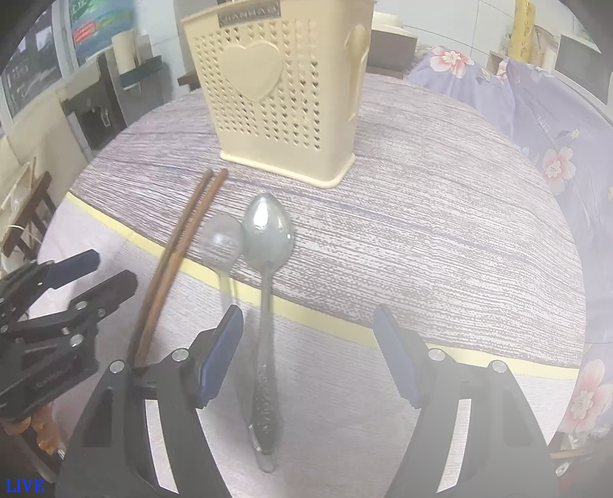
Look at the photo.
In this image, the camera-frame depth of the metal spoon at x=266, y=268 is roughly 14.5 centimeters.
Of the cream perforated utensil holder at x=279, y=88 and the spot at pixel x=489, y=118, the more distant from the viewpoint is the spot at pixel x=489, y=118.
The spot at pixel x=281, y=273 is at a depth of 14.8 centimeters.
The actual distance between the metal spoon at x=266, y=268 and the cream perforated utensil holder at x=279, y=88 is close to 12.4 centimeters.
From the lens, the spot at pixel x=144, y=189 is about 20.7 centimeters away.
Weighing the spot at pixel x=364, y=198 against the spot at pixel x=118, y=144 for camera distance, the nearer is the spot at pixel x=364, y=198.
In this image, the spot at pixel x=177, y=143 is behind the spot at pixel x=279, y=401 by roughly 15.6 centimeters.
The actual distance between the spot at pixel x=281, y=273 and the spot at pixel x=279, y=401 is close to 7.8 centimeters.
